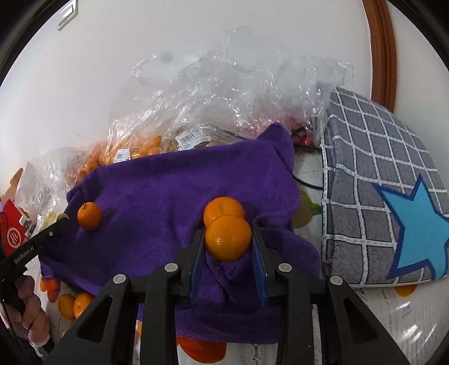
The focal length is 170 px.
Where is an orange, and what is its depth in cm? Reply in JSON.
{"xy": [222, 205], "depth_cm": 15.9}
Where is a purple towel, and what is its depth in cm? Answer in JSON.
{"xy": [151, 200], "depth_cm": 22.2}
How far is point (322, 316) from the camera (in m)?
0.052
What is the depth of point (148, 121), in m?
0.311
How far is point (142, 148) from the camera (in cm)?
29.0
